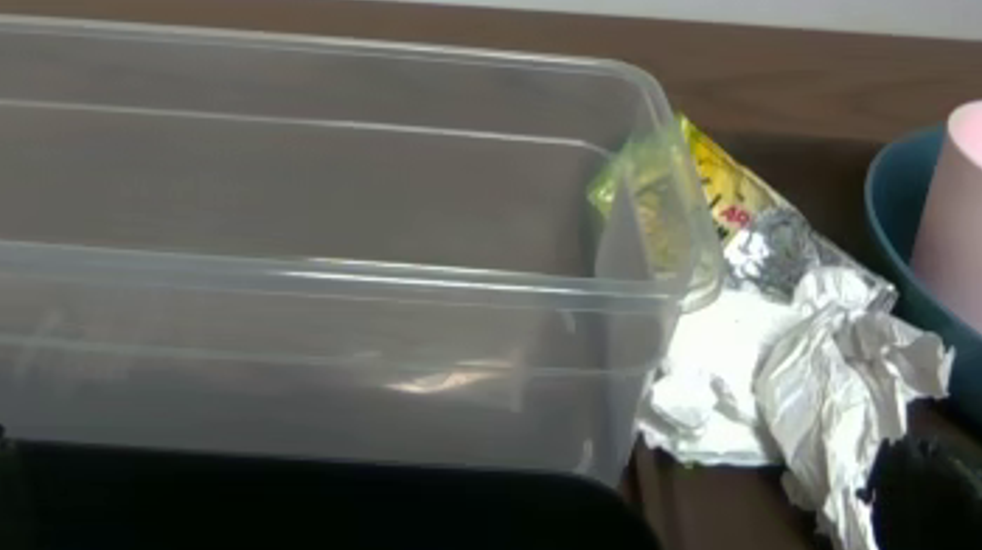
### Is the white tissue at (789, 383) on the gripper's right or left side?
right

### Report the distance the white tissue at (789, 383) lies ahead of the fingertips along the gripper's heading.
5.9 in

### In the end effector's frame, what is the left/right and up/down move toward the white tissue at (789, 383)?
right 4.1 in / down 4.5 in

